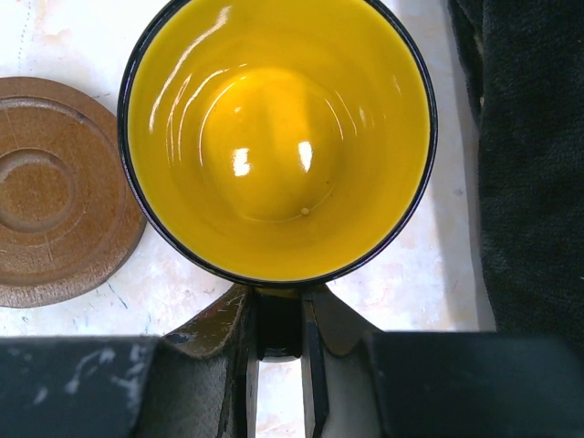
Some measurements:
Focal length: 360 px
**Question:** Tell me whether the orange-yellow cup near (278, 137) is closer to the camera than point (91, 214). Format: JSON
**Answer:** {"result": true}

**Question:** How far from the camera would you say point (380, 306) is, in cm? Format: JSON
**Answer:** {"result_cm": 20.6}

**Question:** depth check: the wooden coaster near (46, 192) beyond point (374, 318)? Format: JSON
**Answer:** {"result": false}

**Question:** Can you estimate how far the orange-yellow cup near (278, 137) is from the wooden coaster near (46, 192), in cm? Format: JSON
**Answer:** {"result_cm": 12.2}

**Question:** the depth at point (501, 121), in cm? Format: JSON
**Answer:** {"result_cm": 16.9}

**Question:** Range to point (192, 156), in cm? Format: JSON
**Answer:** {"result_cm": 12.7}

